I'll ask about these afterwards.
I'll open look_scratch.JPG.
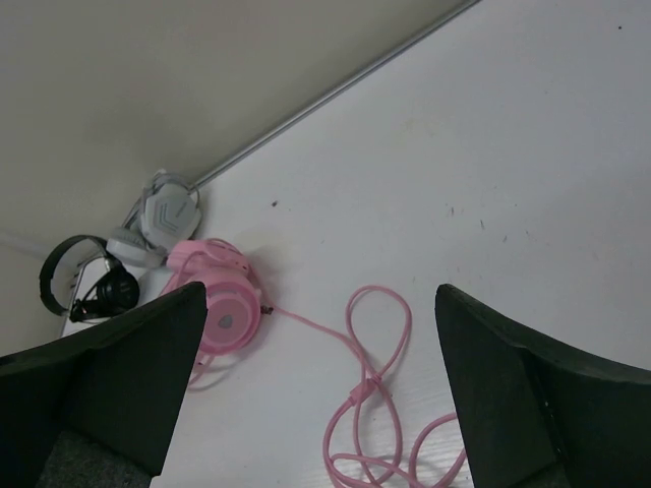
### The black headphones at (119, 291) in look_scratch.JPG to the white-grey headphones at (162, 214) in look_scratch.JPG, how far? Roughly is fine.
16 cm

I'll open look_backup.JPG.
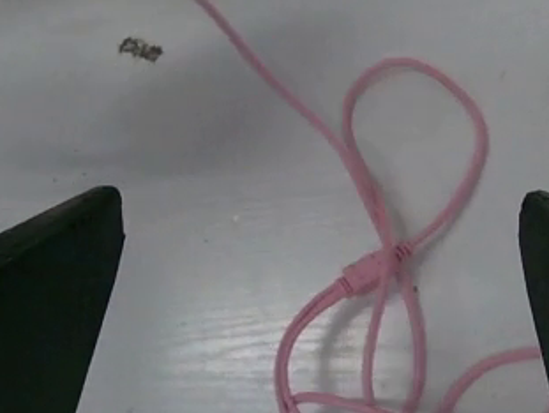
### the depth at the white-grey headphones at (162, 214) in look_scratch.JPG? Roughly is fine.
63 cm

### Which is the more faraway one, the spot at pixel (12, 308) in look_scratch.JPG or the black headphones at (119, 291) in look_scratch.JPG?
The spot at pixel (12, 308) in look_scratch.JPG

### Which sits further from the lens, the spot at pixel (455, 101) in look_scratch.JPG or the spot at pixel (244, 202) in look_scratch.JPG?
The spot at pixel (244, 202) in look_scratch.JPG

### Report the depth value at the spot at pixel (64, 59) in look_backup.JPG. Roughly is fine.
42 cm

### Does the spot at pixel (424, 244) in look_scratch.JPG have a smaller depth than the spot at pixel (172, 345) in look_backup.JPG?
No

